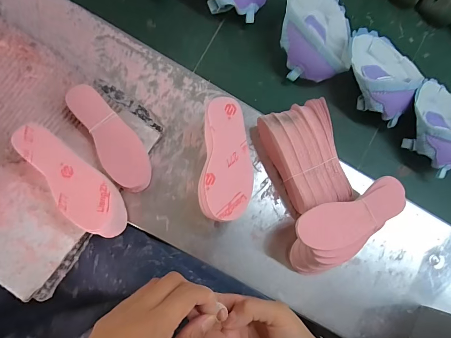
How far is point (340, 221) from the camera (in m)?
0.39
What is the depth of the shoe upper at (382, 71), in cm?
47.6
